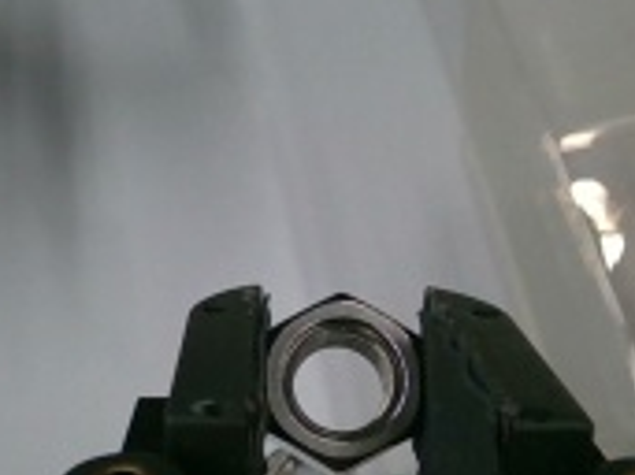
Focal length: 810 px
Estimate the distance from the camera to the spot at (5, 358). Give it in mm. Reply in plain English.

Estimated at 258 mm.

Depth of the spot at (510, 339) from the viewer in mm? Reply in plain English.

About 87 mm from the camera.

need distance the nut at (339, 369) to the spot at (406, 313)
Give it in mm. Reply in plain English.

Around 28 mm.

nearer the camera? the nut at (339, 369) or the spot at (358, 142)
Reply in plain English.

Pretty sure it's the nut at (339, 369).

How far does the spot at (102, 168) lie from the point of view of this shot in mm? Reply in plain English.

The camera is 295 mm from the spot at (102, 168).

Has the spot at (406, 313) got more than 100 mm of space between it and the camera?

yep

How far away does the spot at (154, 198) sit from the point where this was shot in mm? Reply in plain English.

It's about 287 mm away.

